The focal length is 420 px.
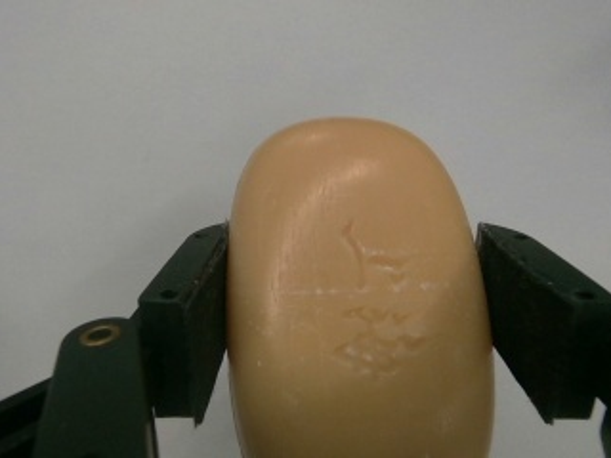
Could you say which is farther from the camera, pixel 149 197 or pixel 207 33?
pixel 207 33

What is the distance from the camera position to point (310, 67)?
24.4 cm

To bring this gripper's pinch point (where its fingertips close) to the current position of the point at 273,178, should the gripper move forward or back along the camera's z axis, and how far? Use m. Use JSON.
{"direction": "back", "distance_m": 0.020}

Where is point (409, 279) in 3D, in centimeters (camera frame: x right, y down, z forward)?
(2.1, 1.0, 8.2)

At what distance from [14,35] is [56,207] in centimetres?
13.7

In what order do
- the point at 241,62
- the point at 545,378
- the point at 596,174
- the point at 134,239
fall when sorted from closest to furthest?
the point at 545,378 < the point at 134,239 < the point at 596,174 < the point at 241,62

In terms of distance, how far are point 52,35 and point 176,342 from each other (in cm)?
26.8

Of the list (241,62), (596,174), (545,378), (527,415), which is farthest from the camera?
(241,62)

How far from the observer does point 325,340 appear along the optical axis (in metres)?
0.078

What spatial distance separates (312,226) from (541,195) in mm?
165

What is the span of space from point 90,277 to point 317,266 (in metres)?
0.137

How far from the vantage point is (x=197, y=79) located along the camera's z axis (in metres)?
0.238

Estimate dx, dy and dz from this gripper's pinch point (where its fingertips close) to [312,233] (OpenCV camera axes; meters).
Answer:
(-0.010, -0.007, -0.028)

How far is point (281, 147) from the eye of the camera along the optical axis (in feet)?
0.325

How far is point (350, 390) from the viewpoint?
0.075m

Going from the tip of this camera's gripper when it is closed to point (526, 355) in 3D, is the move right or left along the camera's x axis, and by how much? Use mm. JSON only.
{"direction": "right", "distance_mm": 31}

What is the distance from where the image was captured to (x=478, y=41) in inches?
10.14

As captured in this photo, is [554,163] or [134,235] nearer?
[134,235]

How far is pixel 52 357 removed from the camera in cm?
16.3

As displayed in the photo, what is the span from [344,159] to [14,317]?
0.522 ft

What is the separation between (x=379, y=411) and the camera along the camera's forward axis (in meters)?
0.075

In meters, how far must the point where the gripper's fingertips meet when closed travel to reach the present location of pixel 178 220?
0.107

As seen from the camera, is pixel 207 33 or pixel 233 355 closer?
pixel 233 355

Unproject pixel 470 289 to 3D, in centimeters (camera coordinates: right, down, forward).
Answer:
(3.5, 1.3, 8.6)

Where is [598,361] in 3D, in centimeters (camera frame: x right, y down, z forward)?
(4.9, 2.2, 6.7)

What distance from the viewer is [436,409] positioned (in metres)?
0.076

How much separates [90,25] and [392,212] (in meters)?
0.262
